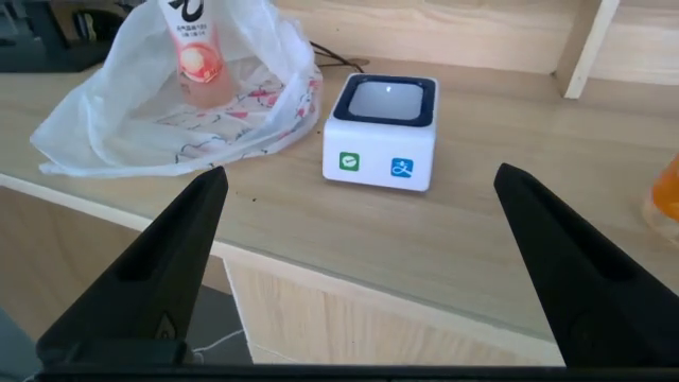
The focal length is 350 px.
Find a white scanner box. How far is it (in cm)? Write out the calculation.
Pixel: (380, 123)
Edge pixels: (326, 123), (435, 136)
Size in the image = √((435 - 326)² + (136 - 123)²) = 110 px
Real size ≈ 9.4 cm
Depth = focal length × real size / size in the image = 350 × 9.4 / 110 = 29.9 cm
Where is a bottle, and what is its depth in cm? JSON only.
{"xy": [206, 83], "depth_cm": 46.3}
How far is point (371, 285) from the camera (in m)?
0.24
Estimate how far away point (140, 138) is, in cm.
39.0
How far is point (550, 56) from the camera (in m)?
0.55
